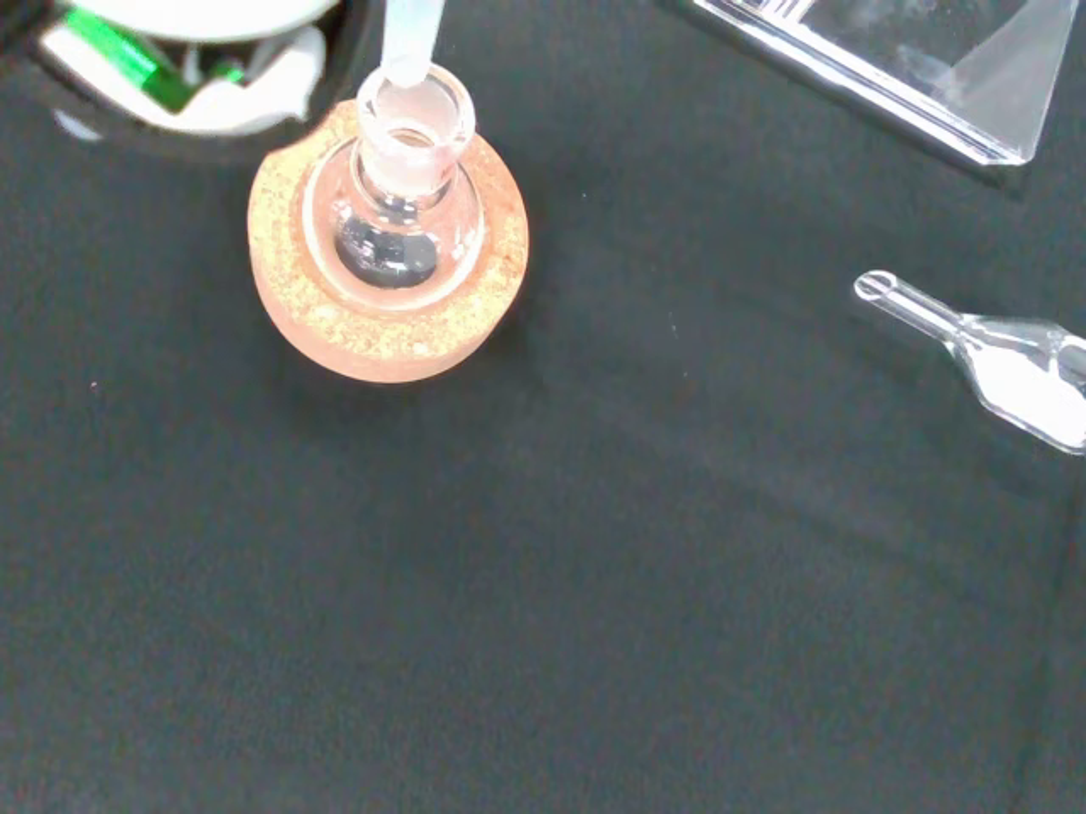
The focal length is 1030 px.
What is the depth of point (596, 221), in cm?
34.3
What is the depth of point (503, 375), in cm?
32.4
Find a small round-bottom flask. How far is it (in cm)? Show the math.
Location: (391, 224)
Endpoints: (261, 298), (506, 170)
Size in pixels = √((506 − 261)² + (298 − 170)²) = 276 px
Real size ≈ 8.0 cm
Depth = focal length × real size ÷ size in pixels = 1030 × 8.0 ÷ 276 = 29.9 cm
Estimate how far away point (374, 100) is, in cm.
24.3
